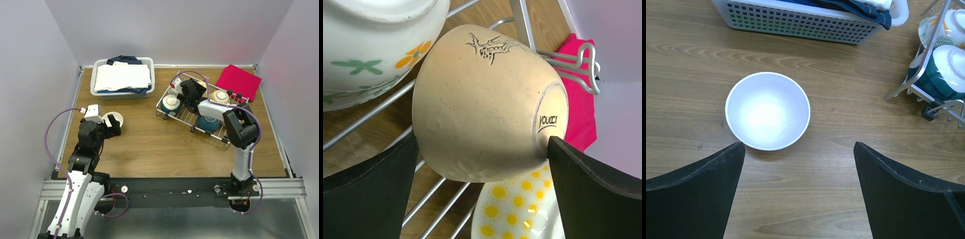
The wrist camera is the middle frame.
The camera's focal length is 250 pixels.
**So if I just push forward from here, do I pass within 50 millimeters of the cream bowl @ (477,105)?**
Yes

